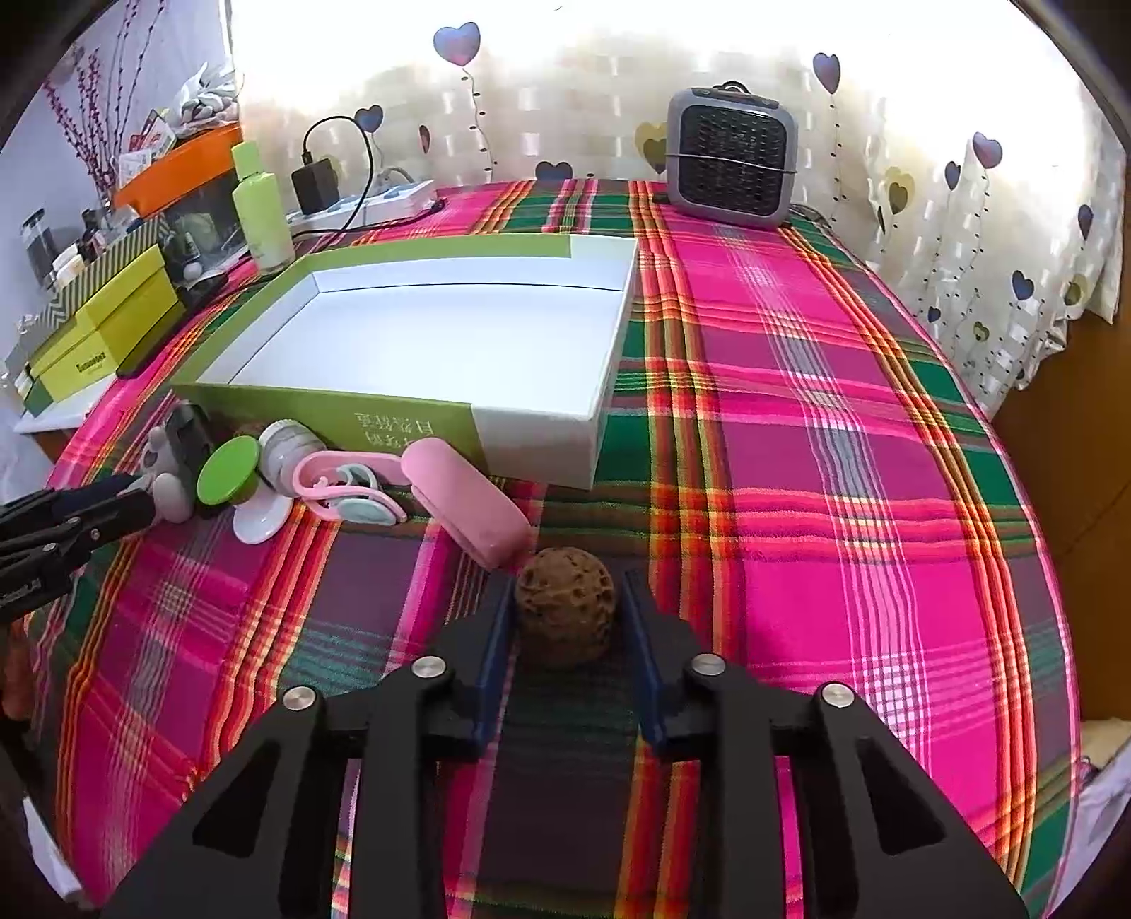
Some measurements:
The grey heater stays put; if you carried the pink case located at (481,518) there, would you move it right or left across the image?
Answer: right
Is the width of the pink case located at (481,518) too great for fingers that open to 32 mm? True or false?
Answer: false
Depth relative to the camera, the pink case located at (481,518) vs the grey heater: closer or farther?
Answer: closer
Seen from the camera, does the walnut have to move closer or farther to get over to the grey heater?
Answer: farther
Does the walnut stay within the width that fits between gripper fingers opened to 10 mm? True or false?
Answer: false
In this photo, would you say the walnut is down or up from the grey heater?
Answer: down
